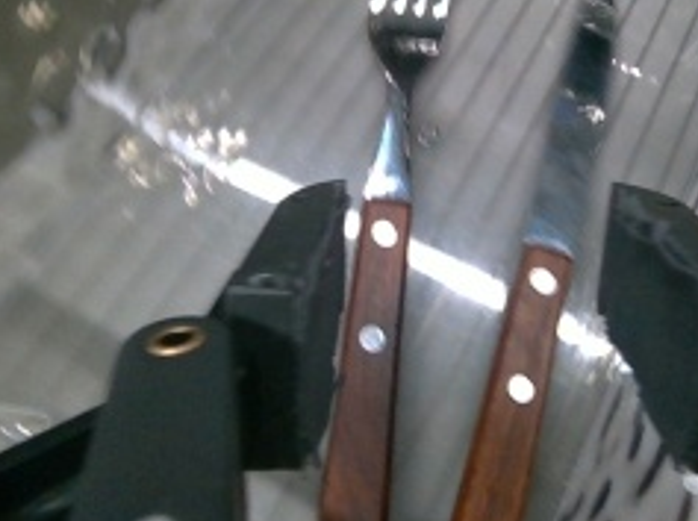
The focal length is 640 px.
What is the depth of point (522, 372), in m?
0.15
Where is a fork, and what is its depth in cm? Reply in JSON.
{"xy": [410, 1], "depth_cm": 20.4}
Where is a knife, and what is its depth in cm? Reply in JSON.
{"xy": [549, 254], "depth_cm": 16.9}
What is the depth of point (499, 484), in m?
0.14
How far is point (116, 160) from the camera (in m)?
0.18
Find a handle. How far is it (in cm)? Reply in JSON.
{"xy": [478, 501], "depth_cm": 13.3}
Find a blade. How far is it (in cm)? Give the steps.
Position in the image: (578, 110)
Opposite edges: (554, 104), (606, 115)
Apparent size = √((606 − 554)² + (115 − 104)²) = 53 px
Actual size ≈ 1.6 cm
Depth = focal length × actual size / apparent size = 640 × 1.6 / 53 = 19.3 cm
